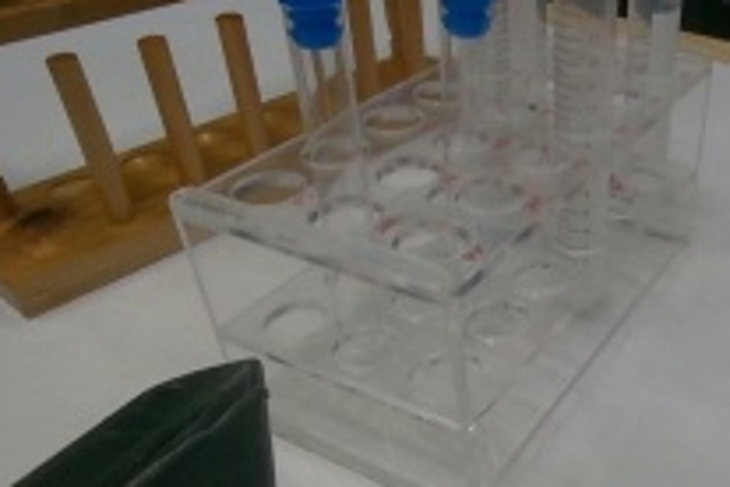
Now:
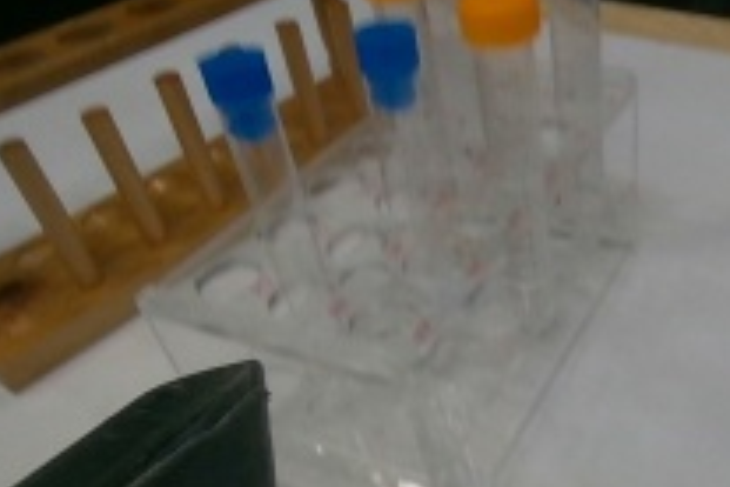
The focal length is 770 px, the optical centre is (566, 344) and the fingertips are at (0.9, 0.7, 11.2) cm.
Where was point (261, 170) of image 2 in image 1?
[319, 88]
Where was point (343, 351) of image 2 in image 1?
[386, 263]
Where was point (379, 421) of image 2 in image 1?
[409, 365]
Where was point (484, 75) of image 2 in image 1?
[560, 34]
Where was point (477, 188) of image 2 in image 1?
[540, 136]
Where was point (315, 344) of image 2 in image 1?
[357, 254]
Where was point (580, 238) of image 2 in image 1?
[634, 223]
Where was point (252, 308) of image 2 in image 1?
[292, 217]
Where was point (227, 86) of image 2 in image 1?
out of view
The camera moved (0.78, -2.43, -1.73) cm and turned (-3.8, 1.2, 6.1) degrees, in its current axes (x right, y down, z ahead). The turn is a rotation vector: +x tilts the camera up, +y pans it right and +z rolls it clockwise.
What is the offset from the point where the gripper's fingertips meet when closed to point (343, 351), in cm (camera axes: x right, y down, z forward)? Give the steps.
Same point in image 1: (386, 263)
Lens distortion: small
Corrected for the turn = (386, 263) rotated by (3.8, -1.2, -6.1) degrees = (357, 231)
Shift in y = 231 - 351 = -120 px
Pixels from centre = 231 - 344 = -113 px
Depth = (focal length · move down - pixels from centre · move ahead) / shift = (770 · (-2.43) - (-113) · (-1.73)) / (-120) = (-1871.1 - 195.49) / (-120) = -2066.59 / (-120) = 17.2 cm
Right of the camera = (x - centre x) · depth / focal length = (343 - 566) · 17.2 / 770 = -5.0 cm
Down from the camera = (y - centre y) · depth / focal length = (351 - 344) · 17.2 / 770 = 0.2 cm
Offset = (right, down, depth) - fingertips = (-5.0, 0.2, 17.2) - (0.9, 0.7, 11.2) = (-5.9, -0.5, 6.0) cm
Between the fingers? no
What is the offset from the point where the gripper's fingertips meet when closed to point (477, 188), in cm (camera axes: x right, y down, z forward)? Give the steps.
Same point in image 1: (540, 136)
Lens distortion: small
Corrected for the turn = (540, 136) rotated by (3.8, -1.2, -6.1) degrees = (498, 85)
Shift in y = 85 - 188 = -103 px
Pixels from centre = 85 - 344 = -259 px
Depth = (focal length · move down - pixels from centre · move ahead) / shift = (770 · (-2.43) - (-259) · (-1.73)) / (-103) = (-1871.1 - 448.07) / (-103) = -2319.17 / (-103) = 22.5 cm
Right of the camera = (x - centre x) · depth / focal length = (477 - 566) · 22.5 / 770 = -2.6 cm
Down from the camera = (y - centre y) · depth / focal length = (188 - 344) · 22.5 / 770 = -4.6 cm
Offset = (right, down, depth) - fingertips = (-2.6, -4.6, 22.5) - (0.9, 0.7, 11.2) = (-3.5, -5.3, 11.3) cm
Between the fingers? no
